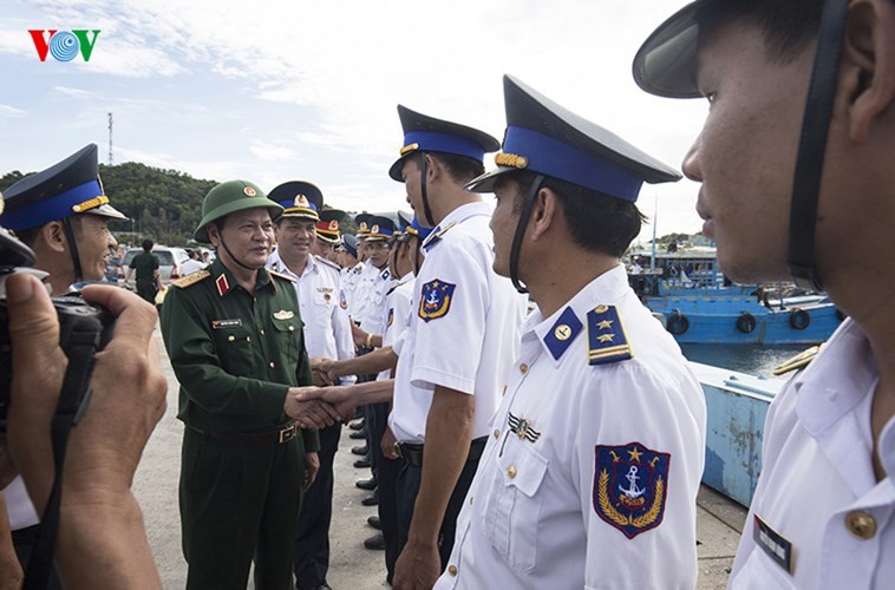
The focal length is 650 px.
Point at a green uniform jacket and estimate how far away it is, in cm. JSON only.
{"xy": [235, 352], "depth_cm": 178.3}
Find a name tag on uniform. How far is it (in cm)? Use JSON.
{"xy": [772, 544], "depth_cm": 74.0}
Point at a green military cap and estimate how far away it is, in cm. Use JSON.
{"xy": [233, 204], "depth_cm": 195.4}
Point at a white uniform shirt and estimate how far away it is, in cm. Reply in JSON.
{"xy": [457, 325], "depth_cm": 139.6}
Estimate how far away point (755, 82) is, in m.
0.69
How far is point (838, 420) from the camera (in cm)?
71.6
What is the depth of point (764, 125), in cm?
68.0
